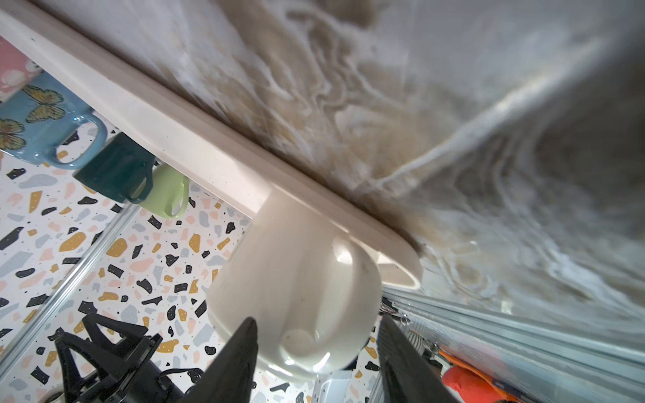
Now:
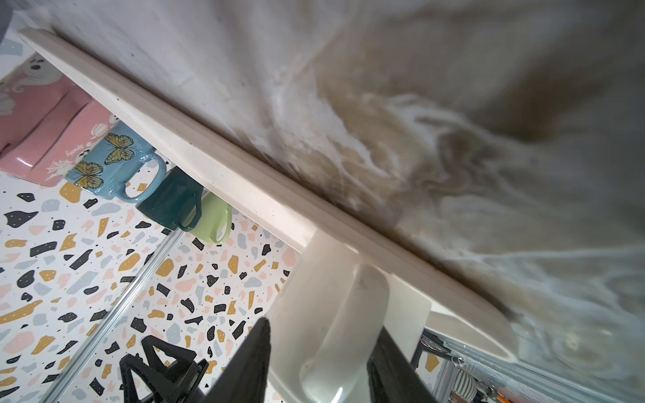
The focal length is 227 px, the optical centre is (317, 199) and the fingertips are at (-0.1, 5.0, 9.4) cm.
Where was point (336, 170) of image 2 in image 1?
[254, 102]
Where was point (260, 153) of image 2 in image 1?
[188, 93]
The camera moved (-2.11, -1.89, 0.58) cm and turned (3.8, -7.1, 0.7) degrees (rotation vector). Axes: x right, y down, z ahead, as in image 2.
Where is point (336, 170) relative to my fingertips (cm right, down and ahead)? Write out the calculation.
Same point in image 1: (254, 102)
Lens distortion: small
With the camera's turn undone = (254, 102) rotated by (-3.8, 7.1, -0.7) degrees = (284, 122)
Shift in x = 284 - 336 = -52 px
Pixels from centre = 284 - 317 = -33 px
Depth = (focal length · move right - pixels from centre · move ahead) / shift = (227 · (-2.11) - (-33) · 0.58) / (-52) = (-478.97 - (-19.14)) / (-52) = -459.83 / (-52) = 8.8 cm
Right of the camera = (x - centre x) · depth / focal length = (336 - 317) · 8.8 / 227 = 0.7 cm
Down from the camera = (y - centre y) · depth / focal length = (170 - 199) · 8.8 / 227 = -1.1 cm
Offset = (right, down, depth) - fingertips = (0.7, -1.1, 8.8) - (-0.1, 5.0, 9.4) = (0.8, -6.1, -0.6) cm
Would the fingertips close on that exact spot? no
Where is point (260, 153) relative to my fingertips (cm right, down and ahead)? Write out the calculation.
Same point in image 1: (188, 93)
Lens distortion: small
With the camera's turn undone = (188, 93) rotated by (-3.8, 7.1, -0.7) degrees = (225, 118)
Shift in x = 225 - 260 = -35 px
Pixels from centre = 225 - 317 = -92 px
Depth = (focal length · move right - pixels from centre · move ahead) / shift = (227 · (-2.11) - (-92) · 0.58) / (-35) = (-478.97 - (-53.36)) / (-35) = -425.61 / (-35) = 12.2 cm
Right of the camera ≈ -3.1 cm
Down from the camera ≈ -2.3 cm
Offset = (right, down, depth) - fingertips = (-3.1, -2.3, 12.2) - (-0.1, 5.0, 9.4) = (-3.0, -7.3, 2.8) cm
Would the fingertips close on that exact spot? no
